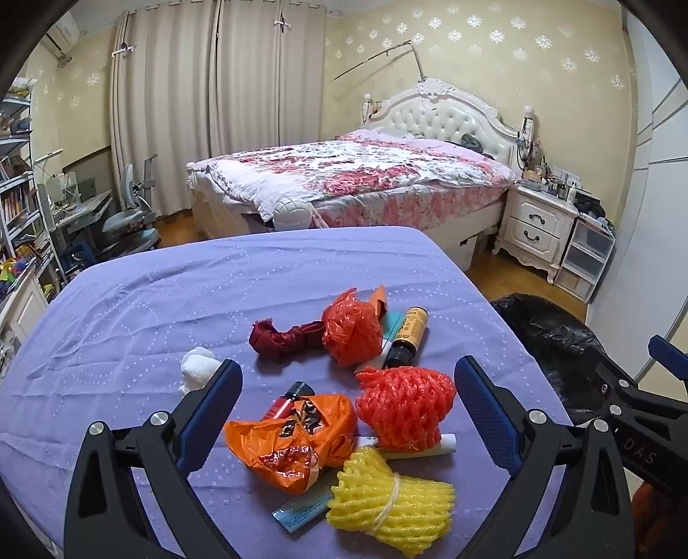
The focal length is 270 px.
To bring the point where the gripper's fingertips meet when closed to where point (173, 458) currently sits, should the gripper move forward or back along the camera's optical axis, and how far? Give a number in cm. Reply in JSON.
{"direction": "back", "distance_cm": 8.3}

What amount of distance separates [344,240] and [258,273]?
0.150 m

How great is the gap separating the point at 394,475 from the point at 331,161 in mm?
1181

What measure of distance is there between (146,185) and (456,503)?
2.516m

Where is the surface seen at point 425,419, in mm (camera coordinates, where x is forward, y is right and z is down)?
(119, 40, 67)

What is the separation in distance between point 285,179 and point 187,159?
2237mm

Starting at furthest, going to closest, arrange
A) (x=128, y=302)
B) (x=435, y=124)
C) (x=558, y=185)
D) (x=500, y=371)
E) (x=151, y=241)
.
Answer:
(x=435, y=124) > (x=151, y=241) > (x=558, y=185) > (x=128, y=302) > (x=500, y=371)

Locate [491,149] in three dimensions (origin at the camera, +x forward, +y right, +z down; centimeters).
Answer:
(170.3, 117.1, -113.5)

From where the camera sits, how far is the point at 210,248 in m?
0.401

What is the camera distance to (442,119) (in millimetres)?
1897

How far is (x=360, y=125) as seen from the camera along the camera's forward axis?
2727mm

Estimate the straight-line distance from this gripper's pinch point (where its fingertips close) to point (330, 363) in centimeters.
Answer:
9.9

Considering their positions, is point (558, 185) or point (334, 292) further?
point (558, 185)

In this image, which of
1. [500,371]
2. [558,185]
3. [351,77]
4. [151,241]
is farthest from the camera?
[351,77]

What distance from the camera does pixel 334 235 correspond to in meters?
0.436

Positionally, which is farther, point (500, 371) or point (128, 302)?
point (128, 302)

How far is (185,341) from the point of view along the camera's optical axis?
0.234 m

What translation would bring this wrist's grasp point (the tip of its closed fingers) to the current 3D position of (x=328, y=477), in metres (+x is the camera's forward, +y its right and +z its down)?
(0.003, -0.012, 0.082)

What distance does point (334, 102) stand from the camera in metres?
2.811

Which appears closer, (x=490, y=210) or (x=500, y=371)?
(x=500, y=371)

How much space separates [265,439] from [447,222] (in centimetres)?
118.9

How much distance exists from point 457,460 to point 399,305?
17.7 centimetres

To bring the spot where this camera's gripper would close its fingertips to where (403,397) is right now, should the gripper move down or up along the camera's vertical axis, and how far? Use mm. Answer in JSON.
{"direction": "down", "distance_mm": 19}

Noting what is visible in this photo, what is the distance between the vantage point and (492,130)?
1620 mm

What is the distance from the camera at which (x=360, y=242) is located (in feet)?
1.358

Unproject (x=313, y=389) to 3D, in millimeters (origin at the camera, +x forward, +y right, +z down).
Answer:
(201, -27, 81)

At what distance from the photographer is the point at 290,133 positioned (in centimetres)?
267.3
